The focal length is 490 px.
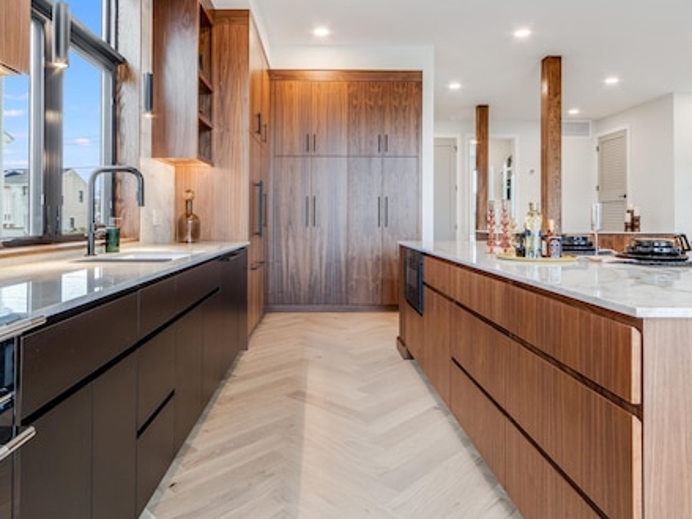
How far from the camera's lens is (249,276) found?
158 inches

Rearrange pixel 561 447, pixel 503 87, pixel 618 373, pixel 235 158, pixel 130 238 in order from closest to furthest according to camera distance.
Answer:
pixel 618 373, pixel 561 447, pixel 130 238, pixel 235 158, pixel 503 87

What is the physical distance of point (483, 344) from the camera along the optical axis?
6.67ft

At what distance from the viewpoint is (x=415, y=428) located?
8.17 feet

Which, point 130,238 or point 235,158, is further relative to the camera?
point 235,158

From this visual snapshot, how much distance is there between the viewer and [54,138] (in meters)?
2.34

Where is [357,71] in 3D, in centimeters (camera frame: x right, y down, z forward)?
(12, -206, 520)

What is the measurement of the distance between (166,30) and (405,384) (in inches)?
113

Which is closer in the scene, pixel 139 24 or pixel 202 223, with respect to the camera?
pixel 139 24

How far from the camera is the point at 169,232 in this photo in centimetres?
365

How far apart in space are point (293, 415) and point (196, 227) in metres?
1.73

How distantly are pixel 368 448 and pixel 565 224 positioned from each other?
8.25m

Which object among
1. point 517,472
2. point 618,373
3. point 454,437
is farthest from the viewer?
point 454,437

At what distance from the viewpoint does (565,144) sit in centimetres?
905

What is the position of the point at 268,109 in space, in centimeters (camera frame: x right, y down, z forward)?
(-82, -160, 505)

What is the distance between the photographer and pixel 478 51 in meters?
5.35

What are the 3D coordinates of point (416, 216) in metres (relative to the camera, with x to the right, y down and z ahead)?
(0.78, -0.48, 5.34)

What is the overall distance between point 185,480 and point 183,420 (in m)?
0.23

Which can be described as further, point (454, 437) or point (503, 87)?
point (503, 87)

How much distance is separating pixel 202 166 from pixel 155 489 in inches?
102

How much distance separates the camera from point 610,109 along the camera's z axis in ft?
26.9

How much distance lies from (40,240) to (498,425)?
2159 mm

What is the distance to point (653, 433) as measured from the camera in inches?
41.8
